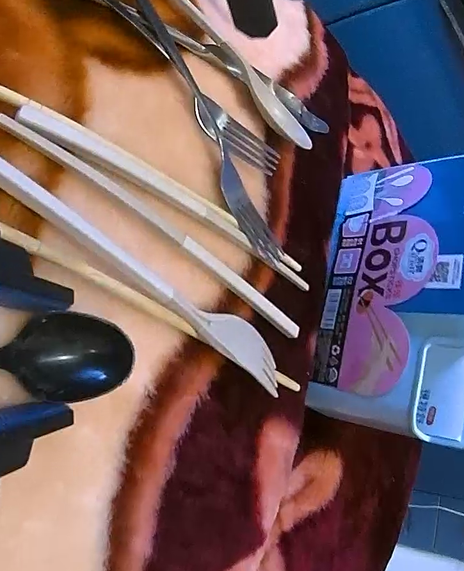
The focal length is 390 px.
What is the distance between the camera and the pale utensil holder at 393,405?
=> 19.9 cm
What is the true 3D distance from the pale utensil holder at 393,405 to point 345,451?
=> 9.8 cm
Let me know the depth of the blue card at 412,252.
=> 21.5 cm
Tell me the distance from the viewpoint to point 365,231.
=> 25.2 cm
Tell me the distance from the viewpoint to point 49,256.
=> 12.0 cm
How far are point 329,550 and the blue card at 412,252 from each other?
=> 23.2 cm
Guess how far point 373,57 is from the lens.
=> 58.3 cm
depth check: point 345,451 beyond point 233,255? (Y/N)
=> Y
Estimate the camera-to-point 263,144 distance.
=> 21.5 cm
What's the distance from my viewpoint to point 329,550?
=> 25.5 cm
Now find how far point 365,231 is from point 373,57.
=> 52.8 cm
